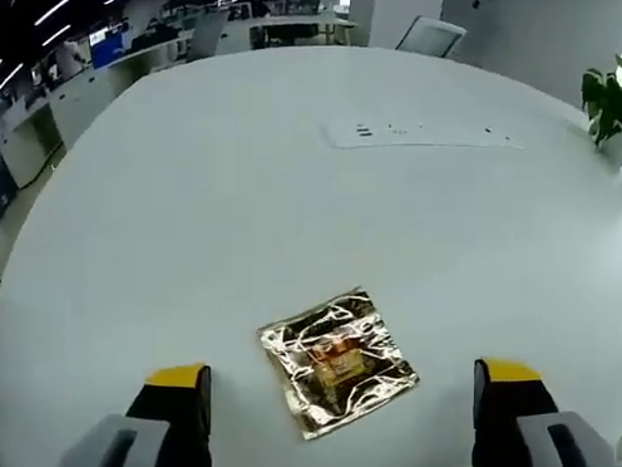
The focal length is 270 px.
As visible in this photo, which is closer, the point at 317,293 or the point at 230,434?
the point at 230,434

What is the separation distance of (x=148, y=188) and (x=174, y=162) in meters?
0.04

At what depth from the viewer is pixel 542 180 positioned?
0.24 metres

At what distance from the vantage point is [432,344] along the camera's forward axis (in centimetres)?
13.1

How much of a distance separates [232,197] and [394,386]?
18.0 centimetres

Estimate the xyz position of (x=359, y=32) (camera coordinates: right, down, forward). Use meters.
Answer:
(0.406, -1.985, 2.021)

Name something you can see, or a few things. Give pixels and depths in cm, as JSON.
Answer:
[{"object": "gold foil sachet", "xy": [337, 362], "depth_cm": 12.8}]

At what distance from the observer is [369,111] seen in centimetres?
32.1

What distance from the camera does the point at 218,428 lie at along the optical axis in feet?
0.34

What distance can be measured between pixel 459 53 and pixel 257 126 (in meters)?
3.27

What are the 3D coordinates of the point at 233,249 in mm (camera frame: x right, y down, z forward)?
(-54, 10, 178)

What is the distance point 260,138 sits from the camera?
272mm

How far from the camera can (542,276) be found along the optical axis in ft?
0.50

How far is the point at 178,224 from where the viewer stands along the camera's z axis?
196 mm

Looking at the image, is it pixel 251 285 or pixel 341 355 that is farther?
pixel 251 285

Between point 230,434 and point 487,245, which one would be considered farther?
point 487,245

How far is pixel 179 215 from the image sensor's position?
20.2 cm

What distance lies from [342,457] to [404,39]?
1.04 m
